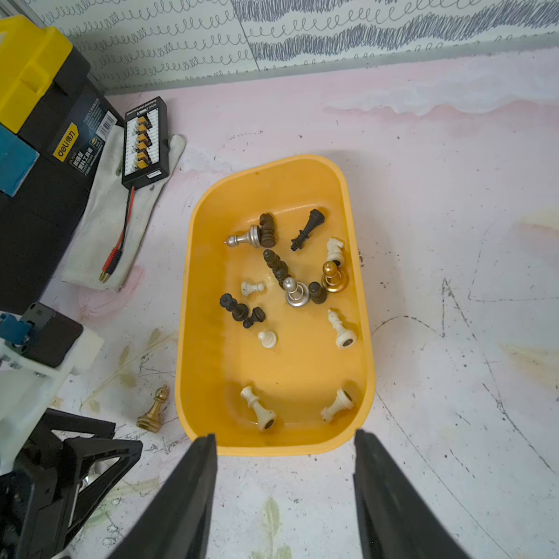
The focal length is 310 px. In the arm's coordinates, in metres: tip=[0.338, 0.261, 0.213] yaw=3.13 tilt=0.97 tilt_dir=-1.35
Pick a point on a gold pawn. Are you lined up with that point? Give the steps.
Gold pawn: at (149, 422)
Going straight down, the gripper lands at: (344, 448)
Gap right in the picture ≈ -0.198 m
Gap up in the picture ≈ 0.019 m
Picture right, in the arm's axes = (cos(yaw), sin(yaw)) = (cos(3.13), sin(3.13)) = (-1.000, 0.012)
Picture up, in the arm's axes = (-sin(yaw), cos(yaw)) = (-0.012, -1.000)
Move = gap right · picture right + gap up · picture up = -0.198 · (-1.000, 0.012) + 0.019 · (-0.012, -1.000) = (0.198, -0.021) m
Goal = tip + move = (0.338, 0.261) + (0.198, -0.021) = (0.536, 0.240) m
Distance to move = √(0.198² + (-0.021)²) = 0.199 m
Lined up (within 0.02 m)? 0.199 ≥ 0.02, so no
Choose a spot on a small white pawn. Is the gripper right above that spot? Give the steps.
Small white pawn: at (342, 402)
Going straight down, the gripper lands at: (344, 448)
Gap right in the picture ≈ -0.006 m
Gap up in the picture ≈ 0.031 m
Picture right, in the arm's axes = (cos(yaw), sin(yaw)) = (cos(3.13), sin(3.13)) = (-1.000, 0.012)
Picture up, in the arm's axes = (-sin(yaw), cos(yaw)) = (-0.012, -1.000)
Move = gap right · picture right + gap up · picture up = -0.006 · (-1.000, 0.012) + 0.031 · (-0.012, -1.000) = (0.006, -0.031) m
Goal = tip + move = (0.338, 0.261) + (0.006, -0.031) = (0.344, 0.230) m
Distance to move = √(0.006² + (-0.031)²) = 0.032 m
Lined up (within 0.02 m)? 0.032 ≥ 0.02, so no
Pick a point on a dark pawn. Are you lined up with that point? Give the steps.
Dark pawn: at (317, 218)
Going straight down, the gripper lands at: (344, 448)
Gap right in the picture ≈ -0.016 m
Gap up in the picture ≈ 0.203 m
Picture right, in the arm's axes = (cos(yaw), sin(yaw)) = (cos(3.13), sin(3.13)) = (-1.000, 0.012)
Picture up, in the arm's axes = (-sin(yaw), cos(yaw)) = (-0.012, -1.000)
Move = gap right · picture right + gap up · picture up = -0.016 · (-1.000, 0.012) + 0.203 · (-0.012, -1.000) = (0.014, -0.203) m
Goal = tip + move = (0.338, 0.261) + (0.014, -0.203) = (0.352, 0.058) m
Distance to move = √(0.014² + (-0.203)²) = 0.203 m
Lined up (within 0.02 m)? 0.203 ≥ 0.02, so no
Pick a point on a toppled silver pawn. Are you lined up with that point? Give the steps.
Toppled silver pawn: at (248, 237)
Going straight down, the gripper lands at: (344, 448)
Gap right in the picture ≈ -0.093 m
Gap up in the picture ≈ 0.191 m
Picture right, in the arm's axes = (cos(yaw), sin(yaw)) = (cos(3.13), sin(3.13)) = (-1.000, 0.012)
Picture up, in the arm's axes = (-sin(yaw), cos(yaw)) = (-0.012, -1.000)
Move = gap right · picture right + gap up · picture up = -0.093 · (-1.000, 0.012) + 0.191 · (-0.012, -1.000) = (0.091, -0.192) m
Goal = tip + move = (0.338, 0.261) + (0.091, -0.192) = (0.429, 0.069) m
Distance to move = √(0.091² + (-0.192)²) = 0.212 m
Lined up (within 0.02 m)? 0.212 ≥ 0.02, so no
